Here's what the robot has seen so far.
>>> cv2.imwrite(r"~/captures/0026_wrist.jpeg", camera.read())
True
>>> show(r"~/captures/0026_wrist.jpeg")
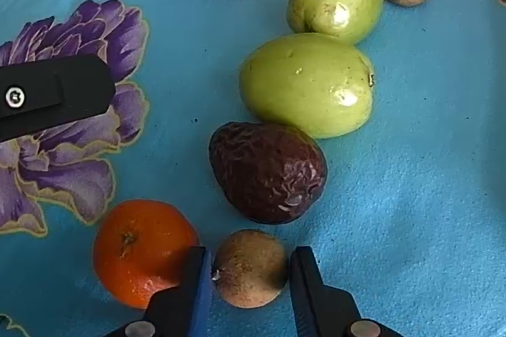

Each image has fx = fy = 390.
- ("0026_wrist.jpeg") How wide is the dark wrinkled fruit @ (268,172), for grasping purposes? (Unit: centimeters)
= 4
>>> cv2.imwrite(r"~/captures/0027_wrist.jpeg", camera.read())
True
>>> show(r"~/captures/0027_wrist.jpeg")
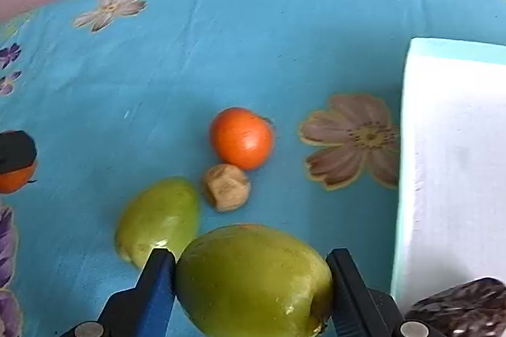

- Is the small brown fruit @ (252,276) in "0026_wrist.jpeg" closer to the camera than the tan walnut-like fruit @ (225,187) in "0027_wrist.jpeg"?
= yep
